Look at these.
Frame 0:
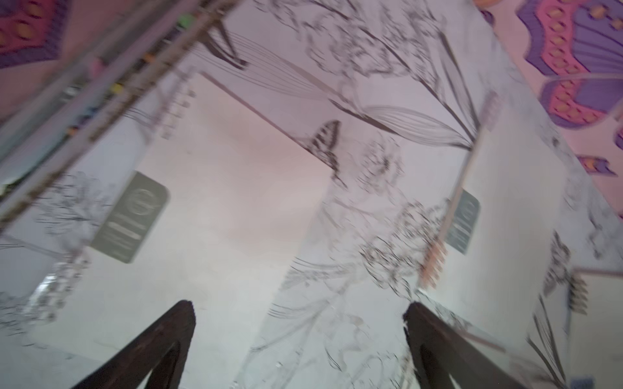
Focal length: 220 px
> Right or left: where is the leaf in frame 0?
right
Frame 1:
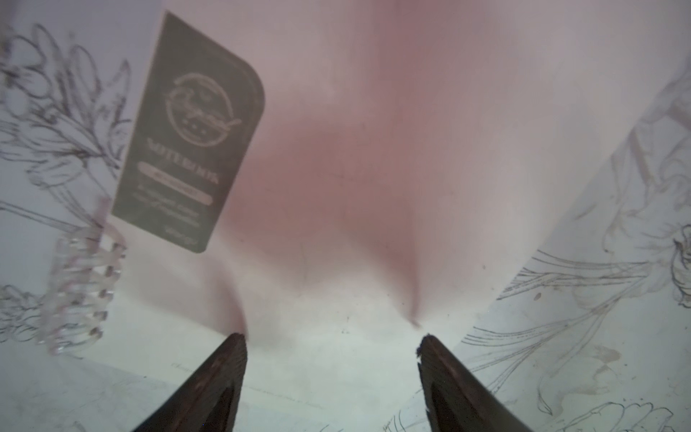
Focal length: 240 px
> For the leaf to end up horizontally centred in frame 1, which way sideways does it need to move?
right
